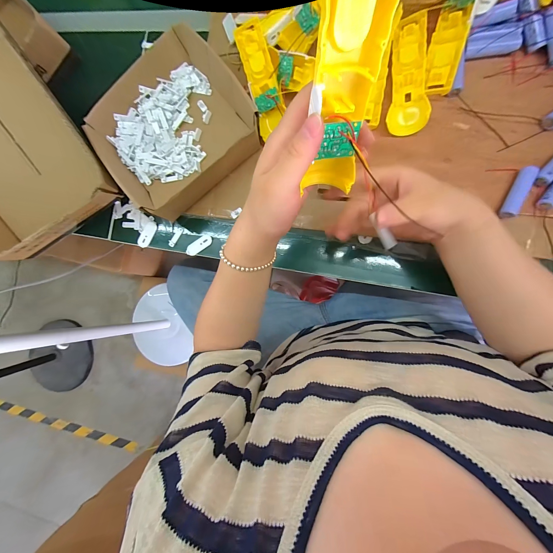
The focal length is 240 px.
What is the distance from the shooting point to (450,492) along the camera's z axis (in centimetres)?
15.6

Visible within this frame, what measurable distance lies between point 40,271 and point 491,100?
173.5 centimetres

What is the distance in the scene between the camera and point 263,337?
1.635 ft

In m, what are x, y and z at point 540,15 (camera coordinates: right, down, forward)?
(0.330, -0.327, 0.306)

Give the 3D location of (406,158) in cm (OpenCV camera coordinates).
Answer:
(18.6, -17.0, 35.2)

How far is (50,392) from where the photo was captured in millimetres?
1245

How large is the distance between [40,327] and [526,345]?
180.0cm

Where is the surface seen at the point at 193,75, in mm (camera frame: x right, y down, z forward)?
(-139, -338, 411)

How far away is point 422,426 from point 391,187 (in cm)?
21.9

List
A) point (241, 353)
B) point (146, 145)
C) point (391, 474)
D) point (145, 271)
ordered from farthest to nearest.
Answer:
point (145, 271), point (146, 145), point (241, 353), point (391, 474)

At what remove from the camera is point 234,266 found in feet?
0.838

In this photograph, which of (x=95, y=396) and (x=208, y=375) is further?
(x=95, y=396)

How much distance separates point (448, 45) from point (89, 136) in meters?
0.540

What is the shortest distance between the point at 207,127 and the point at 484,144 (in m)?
0.419

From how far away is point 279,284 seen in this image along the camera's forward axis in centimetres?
99.1

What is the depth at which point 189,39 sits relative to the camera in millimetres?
375

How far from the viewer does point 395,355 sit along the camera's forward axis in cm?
25.2

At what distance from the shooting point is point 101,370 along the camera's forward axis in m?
1.290

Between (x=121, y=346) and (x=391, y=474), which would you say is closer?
(x=391, y=474)

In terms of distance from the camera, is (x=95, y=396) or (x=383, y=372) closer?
(x=383, y=372)

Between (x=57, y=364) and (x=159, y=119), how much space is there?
138.8 cm

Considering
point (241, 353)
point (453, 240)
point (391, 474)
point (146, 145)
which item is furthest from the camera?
point (146, 145)

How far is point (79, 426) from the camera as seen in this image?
1261 millimetres
